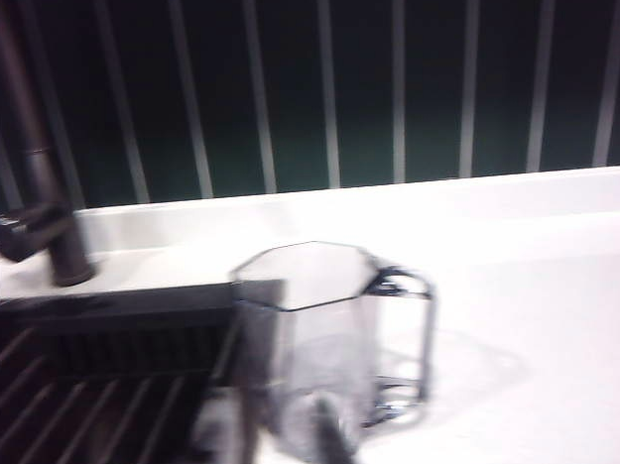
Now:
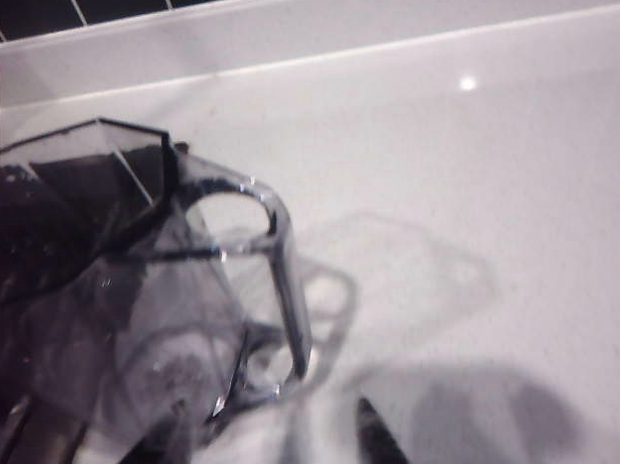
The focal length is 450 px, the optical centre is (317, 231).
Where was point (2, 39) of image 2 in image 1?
[143, 201]
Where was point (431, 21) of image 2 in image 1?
[450, 214]
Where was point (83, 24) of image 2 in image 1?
[207, 197]
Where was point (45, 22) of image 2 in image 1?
[179, 193]
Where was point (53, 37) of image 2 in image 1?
[182, 203]
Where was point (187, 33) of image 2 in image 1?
[281, 209]
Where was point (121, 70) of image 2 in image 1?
[226, 230]
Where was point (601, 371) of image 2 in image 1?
[602, 413]
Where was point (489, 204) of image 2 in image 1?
[513, 324]
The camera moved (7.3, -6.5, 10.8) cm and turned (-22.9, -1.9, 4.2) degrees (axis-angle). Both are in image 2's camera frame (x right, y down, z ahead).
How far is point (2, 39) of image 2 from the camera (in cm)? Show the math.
Same point in image 1: (143, 201)
Lens distortion: small
Without the rotation = (143, 201) rotated by (22.9, 1.9, -4.2) degrees = (133, 21)
Shift in x = 133 − 2 = 131 px
Pixels from centre = 133 − 317 = -184 px
Depth = (focal length × move right − pixels from centre × move ahead) / shift = (450 × 7.3 − (-184) × 10.8) / 131 = (3285 − (-1987.2)) / 131 = 5272.2 / 131 = 40.2 cm
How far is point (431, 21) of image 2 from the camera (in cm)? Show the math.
Same point in image 1: (450, 214)
Lens distortion: small
Without the rotation = (450, 214) rotated by (22.9, 1.9, -4.2) degrees = (473, 7)
Shift in x = 473 − 431 = 42 px
Pixels from centre = 473 − 317 = 156 px
Depth = (focal length × move right − pixels from centre × move ahead) / shift = (450 × 7.3 − 156 × 10.8) / 42 = (3285 − 1684.8) / 42 = 1600.2 / 42 = 38.1 cm
